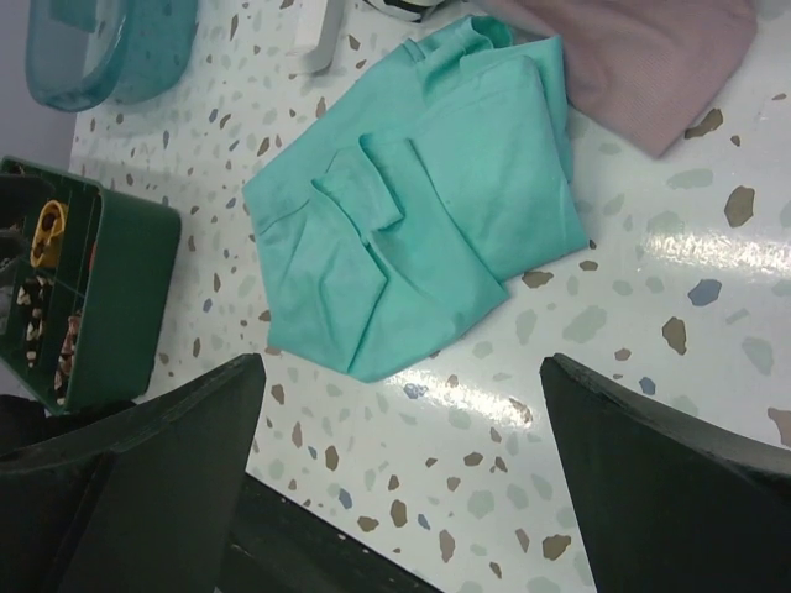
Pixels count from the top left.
Forward gap along the approach axis between gripper tips and the teal cloth seen at (424,192), in m?
Answer:
0.176 m ahead.
How far do the fingertips need to slide left or right to match up with the teal cloth seen at (424,192), in m?
Answer:
My estimate is 0.014 m right.
